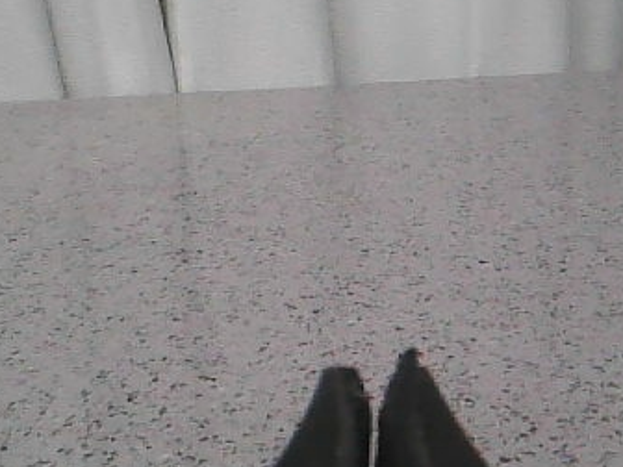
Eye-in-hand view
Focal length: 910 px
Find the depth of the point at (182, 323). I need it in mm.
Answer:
338 millimeters
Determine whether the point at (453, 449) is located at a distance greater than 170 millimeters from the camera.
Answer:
no
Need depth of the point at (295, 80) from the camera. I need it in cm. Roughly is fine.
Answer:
61 centimeters
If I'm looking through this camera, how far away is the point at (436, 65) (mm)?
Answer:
616 millimeters
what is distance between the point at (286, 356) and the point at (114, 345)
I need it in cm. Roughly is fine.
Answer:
6 centimeters
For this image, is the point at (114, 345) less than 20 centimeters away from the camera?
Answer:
no
